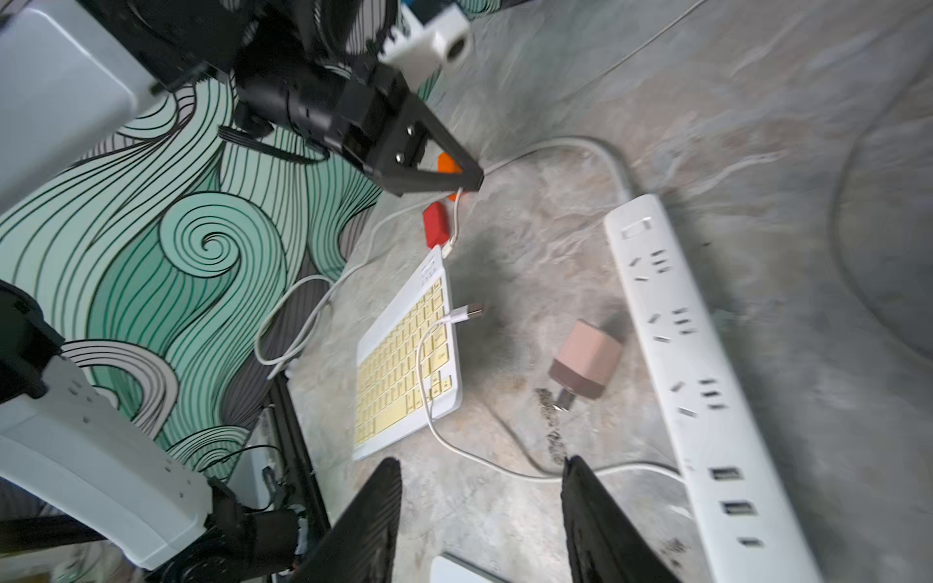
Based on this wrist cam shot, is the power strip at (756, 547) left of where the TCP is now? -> No
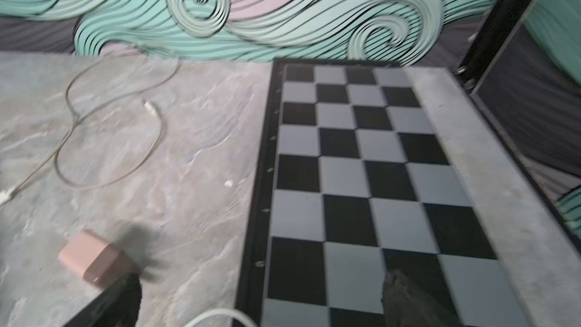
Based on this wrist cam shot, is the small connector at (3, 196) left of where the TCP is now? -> Yes
